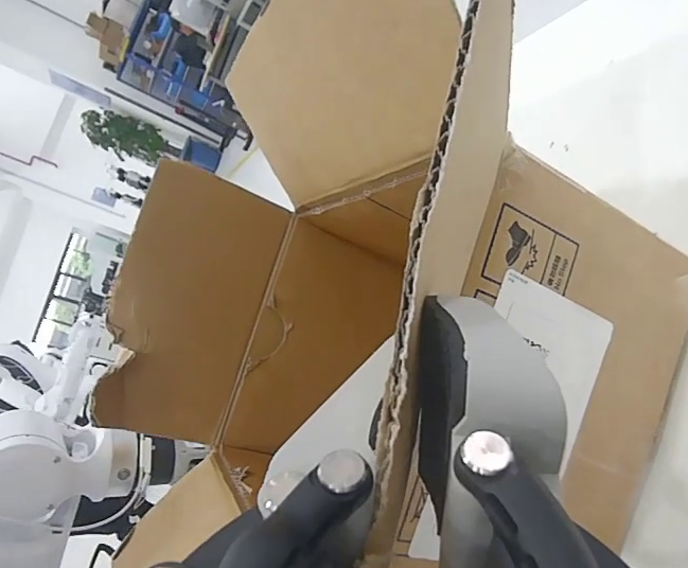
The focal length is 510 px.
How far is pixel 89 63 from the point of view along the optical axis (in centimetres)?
612.1

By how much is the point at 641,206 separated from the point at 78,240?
27.324 ft

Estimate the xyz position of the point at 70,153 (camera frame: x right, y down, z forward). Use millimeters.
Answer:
(-3627, -1741, 7489)

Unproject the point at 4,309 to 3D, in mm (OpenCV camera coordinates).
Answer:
(-4500, 346, 7382)

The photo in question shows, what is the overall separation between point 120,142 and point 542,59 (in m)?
7.080

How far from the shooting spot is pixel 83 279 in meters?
7.549

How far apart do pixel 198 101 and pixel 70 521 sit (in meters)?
6.092

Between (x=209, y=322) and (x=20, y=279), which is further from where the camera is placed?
(x=20, y=279)

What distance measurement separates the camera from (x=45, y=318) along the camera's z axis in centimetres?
737.2

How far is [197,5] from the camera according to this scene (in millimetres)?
5335

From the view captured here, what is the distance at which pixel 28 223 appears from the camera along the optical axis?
762.3cm

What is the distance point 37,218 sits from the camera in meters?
7.666

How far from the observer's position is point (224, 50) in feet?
17.615

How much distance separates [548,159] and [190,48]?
617.5cm

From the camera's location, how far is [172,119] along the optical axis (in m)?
6.352

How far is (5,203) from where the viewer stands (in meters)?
7.564

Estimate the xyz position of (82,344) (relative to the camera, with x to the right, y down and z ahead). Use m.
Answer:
(-1.006, 0.234, 2.104)

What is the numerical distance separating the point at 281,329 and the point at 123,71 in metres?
6.455

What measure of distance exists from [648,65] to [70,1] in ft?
23.294
